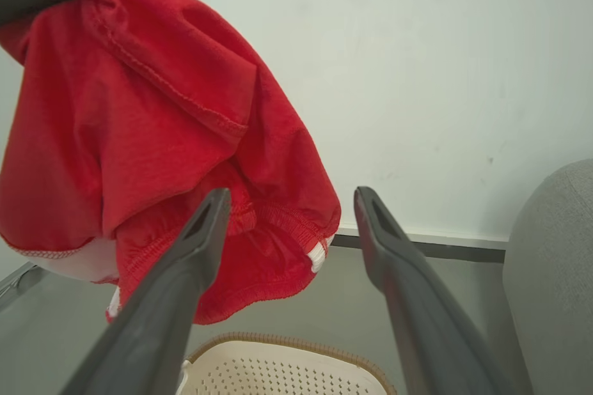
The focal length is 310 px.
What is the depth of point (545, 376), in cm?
33.3
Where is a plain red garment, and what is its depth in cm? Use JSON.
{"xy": [157, 121], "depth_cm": 15.7}
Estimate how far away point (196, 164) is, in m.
0.171
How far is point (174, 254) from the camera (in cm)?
8.5
